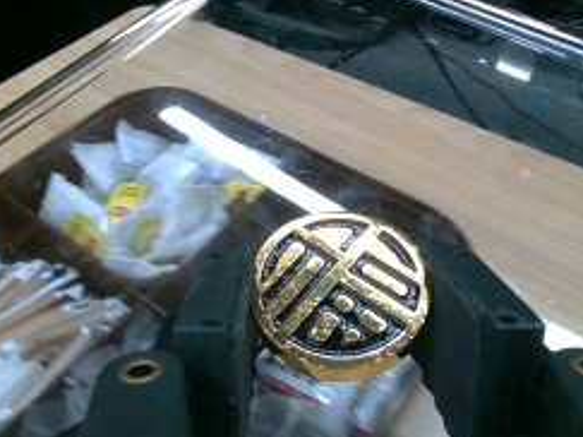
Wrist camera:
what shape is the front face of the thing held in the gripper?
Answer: round, like a coin
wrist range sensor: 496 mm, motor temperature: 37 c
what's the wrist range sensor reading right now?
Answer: 496 mm
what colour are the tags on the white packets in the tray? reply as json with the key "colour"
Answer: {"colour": "yellow"}
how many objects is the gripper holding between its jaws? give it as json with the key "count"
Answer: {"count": 1}
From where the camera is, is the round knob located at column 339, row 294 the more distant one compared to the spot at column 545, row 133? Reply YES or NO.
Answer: NO
